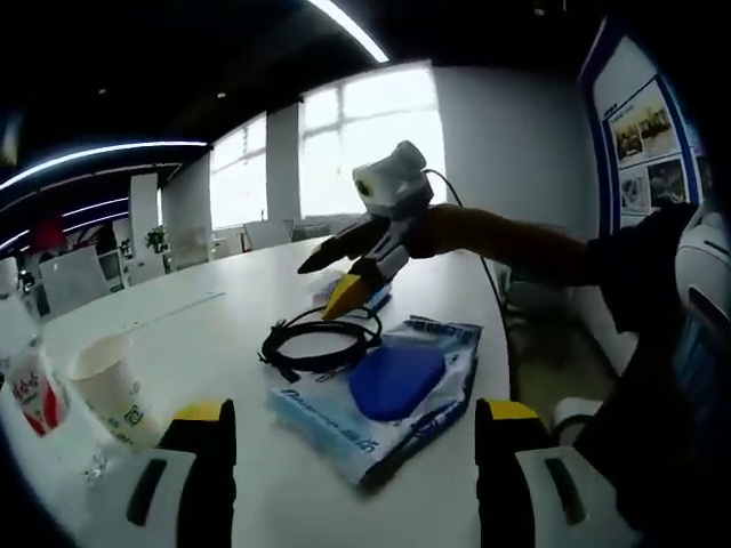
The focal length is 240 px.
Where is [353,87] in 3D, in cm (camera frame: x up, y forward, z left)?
(241.3, 212.9, 10.3)

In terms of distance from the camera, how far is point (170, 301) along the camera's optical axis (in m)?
0.460

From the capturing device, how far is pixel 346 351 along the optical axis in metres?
0.237

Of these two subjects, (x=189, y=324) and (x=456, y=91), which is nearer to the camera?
(x=189, y=324)

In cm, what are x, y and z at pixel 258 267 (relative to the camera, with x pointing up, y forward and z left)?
(7.4, 76.5, 35.0)

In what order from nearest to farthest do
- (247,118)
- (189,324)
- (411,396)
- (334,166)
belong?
(411,396)
(189,324)
(334,166)
(247,118)

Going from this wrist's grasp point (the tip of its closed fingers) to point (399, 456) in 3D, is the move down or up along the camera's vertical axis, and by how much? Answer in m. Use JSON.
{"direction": "down", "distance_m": 0.059}

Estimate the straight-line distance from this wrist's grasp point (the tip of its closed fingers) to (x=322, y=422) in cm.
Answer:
4.8

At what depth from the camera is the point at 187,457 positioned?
0.115m

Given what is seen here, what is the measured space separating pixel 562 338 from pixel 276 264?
2199mm

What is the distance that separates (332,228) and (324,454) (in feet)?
9.075

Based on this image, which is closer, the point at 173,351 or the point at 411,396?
the point at 411,396

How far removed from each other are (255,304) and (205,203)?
491.8 cm

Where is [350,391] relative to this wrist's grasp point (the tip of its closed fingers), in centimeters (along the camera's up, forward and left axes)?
(-3.7, 7.2, 0.8)

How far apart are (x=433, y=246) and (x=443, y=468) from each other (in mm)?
237

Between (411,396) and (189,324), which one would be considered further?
(189,324)

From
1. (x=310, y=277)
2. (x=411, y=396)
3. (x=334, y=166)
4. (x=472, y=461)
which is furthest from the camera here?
(x=334, y=166)

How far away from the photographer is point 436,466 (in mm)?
126

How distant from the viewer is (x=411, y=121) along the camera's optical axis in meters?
2.003

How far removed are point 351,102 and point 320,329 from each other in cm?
293.9

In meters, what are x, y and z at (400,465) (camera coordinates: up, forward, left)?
(-0.119, 0.131, -0.026)

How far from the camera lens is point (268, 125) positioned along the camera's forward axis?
273.8 cm

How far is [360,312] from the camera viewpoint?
38.6 centimetres

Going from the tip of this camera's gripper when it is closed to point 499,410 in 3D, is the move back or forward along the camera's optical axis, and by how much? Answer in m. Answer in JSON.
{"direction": "back", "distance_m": 0.044}

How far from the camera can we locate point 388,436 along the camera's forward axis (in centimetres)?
13.9

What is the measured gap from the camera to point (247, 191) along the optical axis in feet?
10.890

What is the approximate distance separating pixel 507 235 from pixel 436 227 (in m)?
0.088
